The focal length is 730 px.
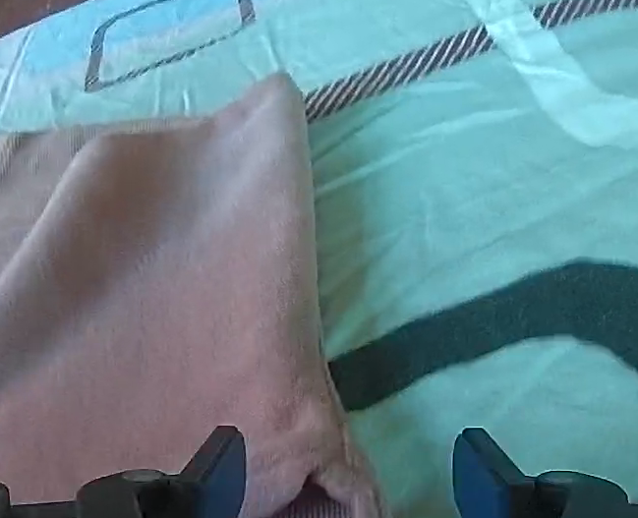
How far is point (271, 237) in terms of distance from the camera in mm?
252

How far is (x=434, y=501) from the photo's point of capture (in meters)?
0.177

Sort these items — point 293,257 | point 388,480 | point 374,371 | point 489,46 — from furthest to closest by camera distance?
point 489,46 > point 293,257 > point 374,371 > point 388,480

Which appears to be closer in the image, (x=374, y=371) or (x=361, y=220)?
(x=374, y=371)

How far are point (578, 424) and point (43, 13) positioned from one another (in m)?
1.546

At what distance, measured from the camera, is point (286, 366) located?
0.691ft

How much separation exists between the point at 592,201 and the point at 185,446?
152mm

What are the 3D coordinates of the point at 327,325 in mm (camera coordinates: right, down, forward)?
(3, 21, 232)

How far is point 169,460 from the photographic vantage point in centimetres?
20.0

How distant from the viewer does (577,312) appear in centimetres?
20.6

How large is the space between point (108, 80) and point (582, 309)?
30.3cm

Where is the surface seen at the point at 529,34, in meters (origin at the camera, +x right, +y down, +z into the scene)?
(0.095, -0.102, 0.313)

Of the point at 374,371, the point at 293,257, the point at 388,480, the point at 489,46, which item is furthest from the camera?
the point at 489,46

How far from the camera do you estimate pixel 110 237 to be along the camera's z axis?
0.907ft

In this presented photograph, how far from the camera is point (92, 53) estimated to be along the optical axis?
43.9cm

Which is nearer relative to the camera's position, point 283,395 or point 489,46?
point 283,395

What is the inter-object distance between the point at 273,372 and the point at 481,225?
0.283ft

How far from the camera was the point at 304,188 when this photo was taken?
26.4cm

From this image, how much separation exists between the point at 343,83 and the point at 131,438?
0.189 metres

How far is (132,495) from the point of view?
0.299 ft

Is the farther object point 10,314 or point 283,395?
point 10,314

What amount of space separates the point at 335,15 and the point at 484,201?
17.5cm

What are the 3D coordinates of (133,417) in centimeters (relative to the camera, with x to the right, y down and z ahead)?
(-5.7, 4.8, 21.5)
